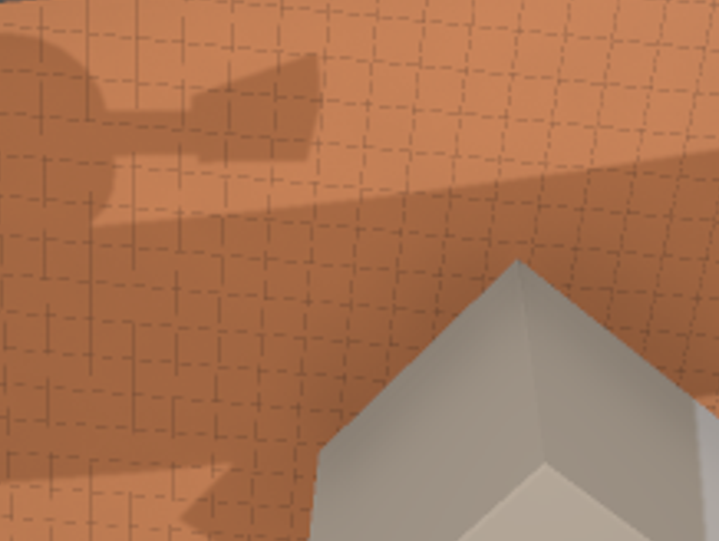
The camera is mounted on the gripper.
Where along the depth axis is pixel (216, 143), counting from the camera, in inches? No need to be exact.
roughly 13 inches
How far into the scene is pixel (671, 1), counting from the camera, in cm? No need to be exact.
roughly 30 centimeters
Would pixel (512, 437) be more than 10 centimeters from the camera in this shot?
yep
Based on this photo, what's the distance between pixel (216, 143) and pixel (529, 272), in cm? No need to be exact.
roughly 8 centimeters
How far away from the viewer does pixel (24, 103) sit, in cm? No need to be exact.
roughly 32 centimeters
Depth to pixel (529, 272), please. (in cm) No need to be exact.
roughly 33 centimeters
